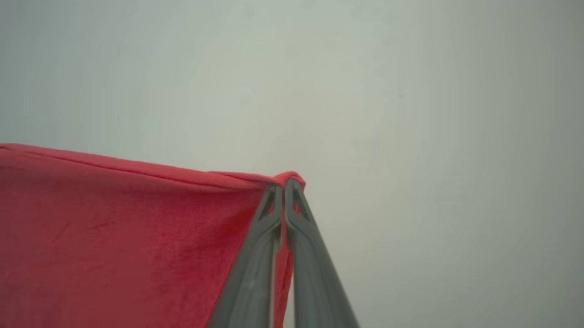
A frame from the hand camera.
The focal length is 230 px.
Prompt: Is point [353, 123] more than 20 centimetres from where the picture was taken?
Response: Yes.

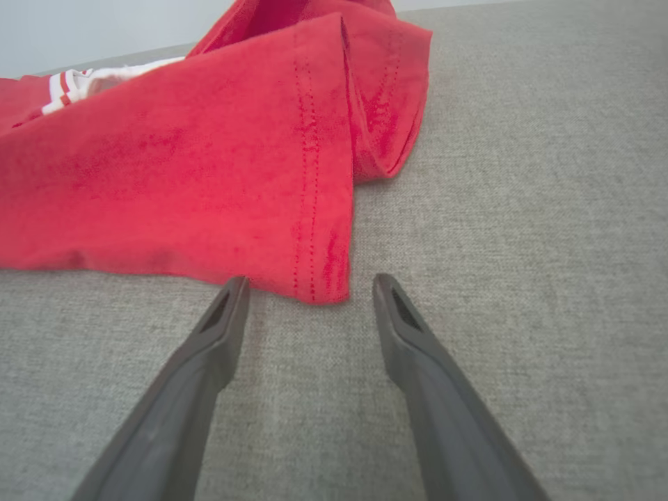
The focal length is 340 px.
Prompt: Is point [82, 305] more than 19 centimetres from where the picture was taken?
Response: No.

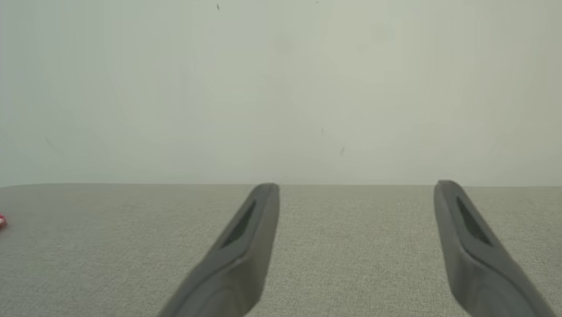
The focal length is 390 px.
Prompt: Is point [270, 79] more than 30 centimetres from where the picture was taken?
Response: Yes.

